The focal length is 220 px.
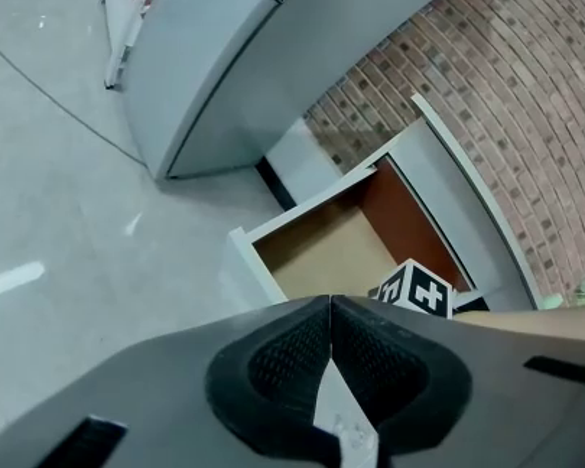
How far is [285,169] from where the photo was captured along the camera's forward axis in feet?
3.53

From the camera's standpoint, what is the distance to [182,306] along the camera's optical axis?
0.70 m

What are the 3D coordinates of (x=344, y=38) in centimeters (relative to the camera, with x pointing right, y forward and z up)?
(14.4, 49.7, 60.8)

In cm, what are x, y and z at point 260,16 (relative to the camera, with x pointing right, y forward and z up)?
(-8.8, 32.0, 44.2)

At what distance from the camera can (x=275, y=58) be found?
18.47 inches

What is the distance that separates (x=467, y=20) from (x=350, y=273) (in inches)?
40.78

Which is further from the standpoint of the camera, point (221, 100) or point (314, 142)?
point (314, 142)

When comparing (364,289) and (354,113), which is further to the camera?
(354,113)

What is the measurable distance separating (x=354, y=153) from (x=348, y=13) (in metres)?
0.58

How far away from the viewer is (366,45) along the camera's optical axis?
57.8cm

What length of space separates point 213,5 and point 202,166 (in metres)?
0.59

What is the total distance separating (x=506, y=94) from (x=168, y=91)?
1.17 metres

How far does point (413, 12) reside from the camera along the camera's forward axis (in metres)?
0.46

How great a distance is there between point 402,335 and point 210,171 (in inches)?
38.63

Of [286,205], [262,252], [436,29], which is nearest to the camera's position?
[262,252]

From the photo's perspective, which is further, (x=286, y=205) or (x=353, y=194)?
(x=286, y=205)

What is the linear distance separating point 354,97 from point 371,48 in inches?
8.88

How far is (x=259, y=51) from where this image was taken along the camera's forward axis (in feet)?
1.38

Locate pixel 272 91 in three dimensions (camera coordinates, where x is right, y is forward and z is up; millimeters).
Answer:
(-80, 615, 455)

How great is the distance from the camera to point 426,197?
12.46 inches

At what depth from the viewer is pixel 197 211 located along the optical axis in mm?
845

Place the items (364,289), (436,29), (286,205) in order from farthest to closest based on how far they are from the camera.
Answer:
(286,205)
(436,29)
(364,289)

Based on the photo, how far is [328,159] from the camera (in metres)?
0.97
